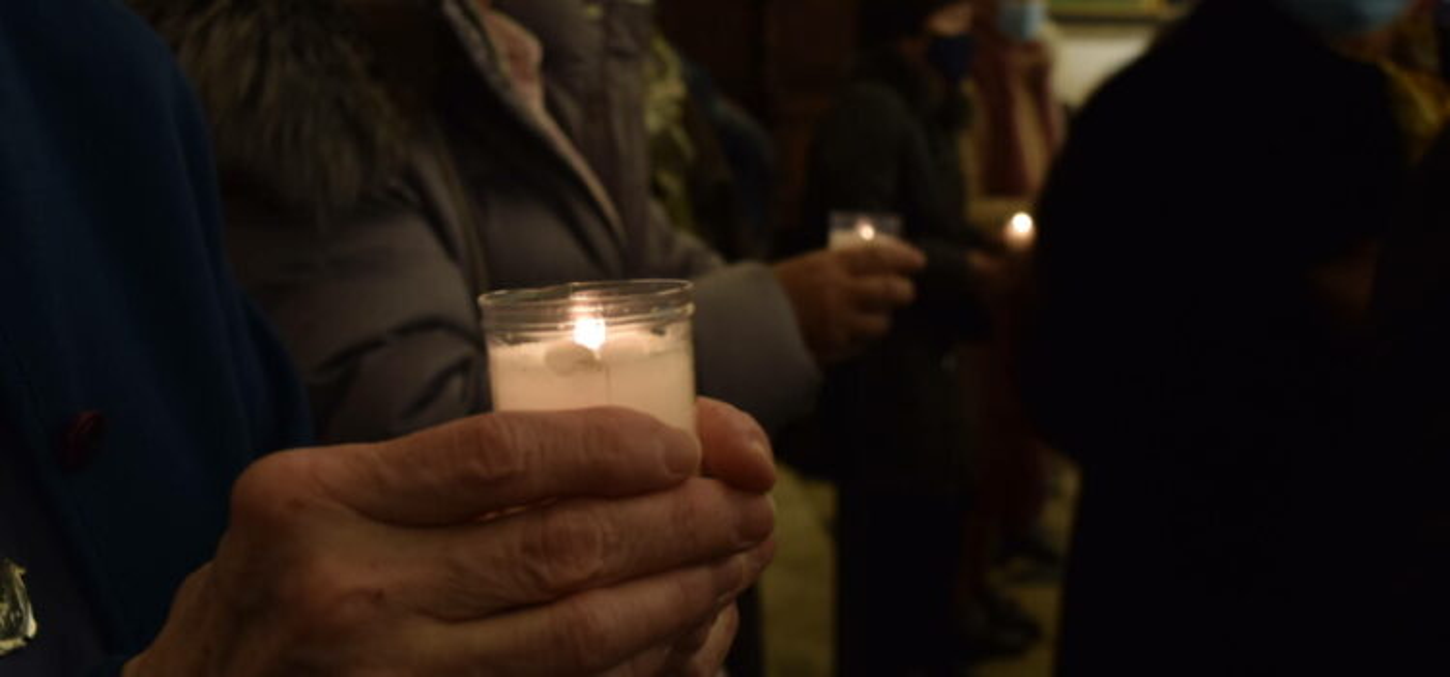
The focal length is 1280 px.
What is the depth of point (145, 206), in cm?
41.3
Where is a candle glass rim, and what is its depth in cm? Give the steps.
Pixel: (586, 304)
Edges: (482, 312), (693, 298)
Apparent size = √((693 - 482)² + (312 - 298)²) = 211 px
Actual size ≈ 5.7 cm
Distance = focal length × actual size / apparent size = 1280 × 5.7 / 211 = 34.6 cm
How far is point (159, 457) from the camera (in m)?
0.401
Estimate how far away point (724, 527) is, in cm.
32.4
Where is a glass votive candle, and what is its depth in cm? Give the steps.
Pixel: (594, 349)
Edges: (488, 343), (693, 353)
Apparent size = √((693 - 488)² + (353 - 343)²) = 205 px
Actual size ≈ 5.4 cm
Distance = focal length × actual size / apparent size = 1280 × 5.4 / 205 = 33.7 cm
